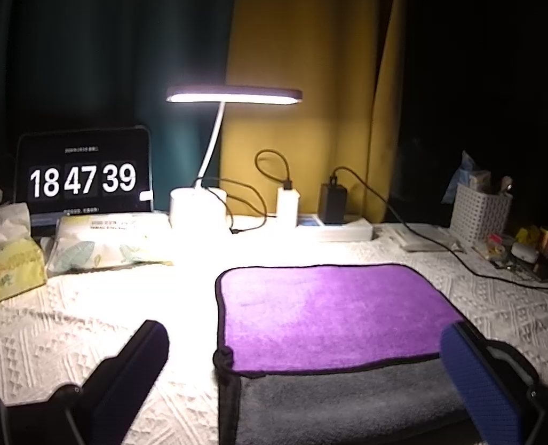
The picture puts the surface at (308, 316) at a depth of 355 mm.
The segment joining the surface at (308, 316) and the surface at (83, 223) has a length of 345 mm.
The distance separating the surface at (308, 241) and the surface at (46, 111) is roughly 549 mm.
The surface at (532, 195) appears at a camera distance of 628 mm.
Along the camera's viewing axis, the surface at (308, 241) is 555 mm out.
Of the surface at (83, 223) and the surface at (321, 444), the lower depth value goes to the surface at (321, 444).
From the look of it, the surface at (46, 111) is 476 mm from the camera.
Measured point to point, the surface at (321, 444) and the surface at (245, 23) are 567 mm apart.
